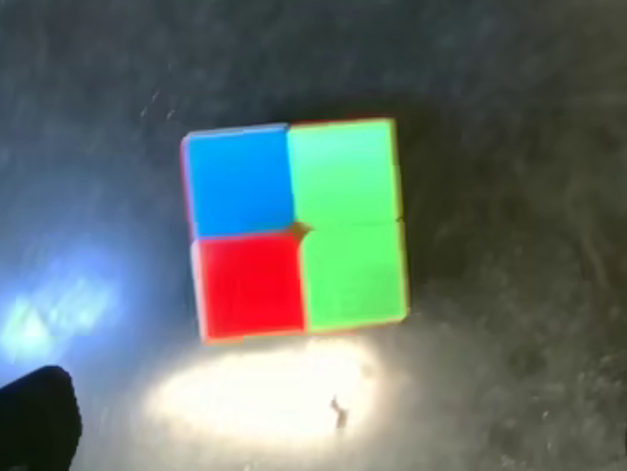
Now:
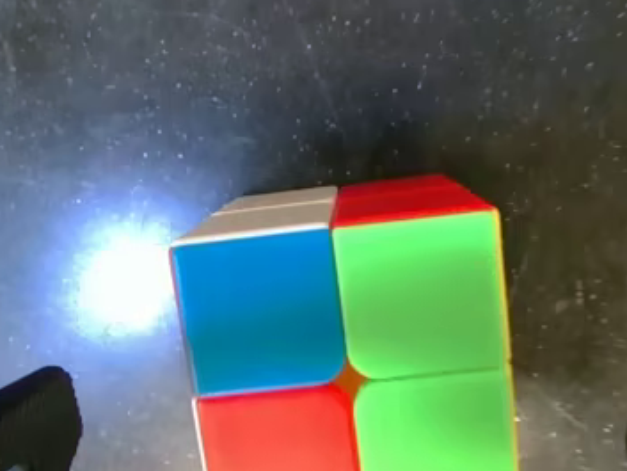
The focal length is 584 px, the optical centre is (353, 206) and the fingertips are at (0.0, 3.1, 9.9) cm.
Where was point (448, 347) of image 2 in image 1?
[360, 207]
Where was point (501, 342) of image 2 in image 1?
[394, 205]
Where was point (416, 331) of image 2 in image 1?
[339, 197]
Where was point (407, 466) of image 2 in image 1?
[333, 287]
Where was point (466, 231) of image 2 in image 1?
[370, 133]
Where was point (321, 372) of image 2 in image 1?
[278, 222]
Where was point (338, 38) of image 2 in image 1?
[288, 34]
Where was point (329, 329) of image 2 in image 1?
[284, 195]
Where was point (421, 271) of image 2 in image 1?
[343, 157]
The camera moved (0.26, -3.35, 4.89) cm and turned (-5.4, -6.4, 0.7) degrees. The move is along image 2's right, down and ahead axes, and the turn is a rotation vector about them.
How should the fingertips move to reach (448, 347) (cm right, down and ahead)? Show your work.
Same point in image 1: (360, 207)
Lens distortion: small
Without the rotation = (360, 207) rotated by (5.4, 6.4, -0.7) degrees = (425, 151)
Disparity in y = 151 - 347 = -196 px
Pixels from centre = 151 - 206 = -55 px
Depth = (focal length * move down - pixels from centre * move ahead) / disparity = (584 * (-3.35) - (-55) * 4.89) / (-196) = (-1956.4 - (-268.95)) / (-196) = -1687.45 / (-196) = 8.6 cm
Right of the camera = (x - centre x) * depth / focal length = (448 - 353) * 8.6 / 584 = 1.4 cm
Down from the camera = (y - centre y) * depth / focal length = (347 - 206) * 8.6 / 584 = 2.1 cm
From the fingertips = (right, down, depth) - fingertips = (1.4, 2.1, 8.6) - (0.0, 3.1, 9.9) = (1.4, -1.0, -1.3) cm
If I closed now, would that point be between the fingertips? maybe
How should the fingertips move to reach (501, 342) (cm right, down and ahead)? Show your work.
Same point in image 1: (394, 205)
Lens distortion: small
Without the rotation = (394, 205) rotated by (5.4, 6.4, -0.7) degrees = (460, 148)
Disparity in y = 148 - 342 = -194 px
Pixels from centre = 148 - 206 = -58 px
Depth = (focal length * move down - pixels from centre * move ahead) / disparity = (584 * (-3.35) - (-58) * 4.89) / (-194) = (-1956.4 - (-283.62)) / (-194) = -1672.78 / (-194) = 8.6 cm
Right of the camera = (x - centre x) * depth / focal length = (501 - 353) * 8.6 / 584 = 2.2 cm
Down from the camera = (y - centre y) * depth / focal length = (342 - 206) * 8.6 / 584 = 2.0 cm
From the fingertips = (right, down, depth) - fingertips = (2.2, 2.0, 8.6) - (0.0, 3.1, 9.9) = (2.2, -1.1, -1.3) cm
If I closed now, would that point be between the fingertips? maybe
